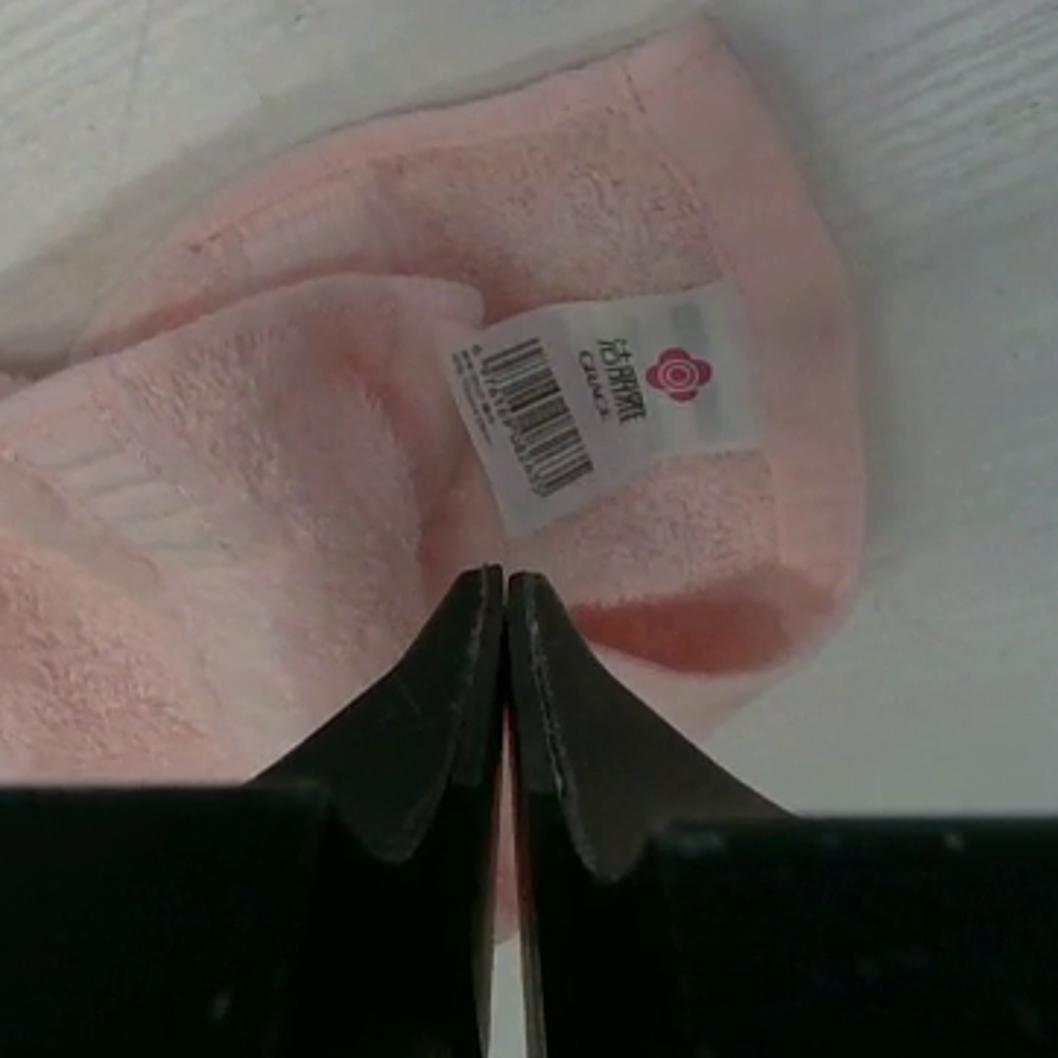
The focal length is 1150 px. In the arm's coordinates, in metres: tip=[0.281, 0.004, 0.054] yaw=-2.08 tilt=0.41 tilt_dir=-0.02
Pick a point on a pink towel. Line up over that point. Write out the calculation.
Pink towel: pixel (135, 562)
Going straight down, the gripper lands at: (556, 445)
Error right in the image ≈ -0.071 m
Error up in the image ≈ -0.026 m
Image right, in the arm's axes = (cos(yaw), sin(yaw)) = (cos(-2.08), sin(-2.08)) = (-0.487, -0.873)
Image up, in the arm's axes = (-sin(yaw), cos(yaw)) = (0.873, -0.487)
Move = error right · image right + error up · image up = -0.071 · (-0.487, -0.873) + (-0.026) · (0.873, -0.487) = (0.012, 0.075) m
Target = tip + move = (0.281, 0.004) + (0.012, 0.075) = (0.293, 0.079) m
Distance to move = √(0.012² + 0.075²) = 0.076 m
Lined up to begin with (within 0.02 m)? 0.076 ≥ 0.02, so no
